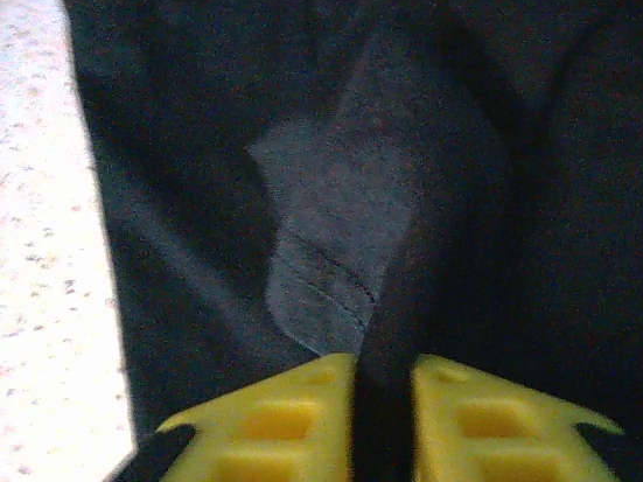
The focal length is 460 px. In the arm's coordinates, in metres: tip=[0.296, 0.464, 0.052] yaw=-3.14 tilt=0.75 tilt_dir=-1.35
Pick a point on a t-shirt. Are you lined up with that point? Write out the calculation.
T-shirt: pixel (584, 155)
Where the gripper would land if it went straight down: (381, 376)
Gap right in the image ≈ 0.051 m
Gap up in the image ≈ 0.054 m
Image right, in the arm's axes = (cos(yaw), sin(yaw)) = (cos(-3.14), sin(-3.14)) = (-1.000, -0.002)
Image up, in the arm's axes = (-sin(yaw), cos(yaw)) = (0.002, -1.000)
Move = gap right * image right + gap up * image up = 0.051 * (-1.000, -0.002) + 0.054 * (0.002, -1.000) = (-0.051, -0.054) m
Target = tip + move = (0.296, 0.464) + (-0.051, -0.054) = (0.245, 0.410) m
Length of the move = sqrt((-0.051)^2 + (-0.054)^2) = 0.074 m
Lined up (within 0.02 m)? 0.074 >= 0.02, so no
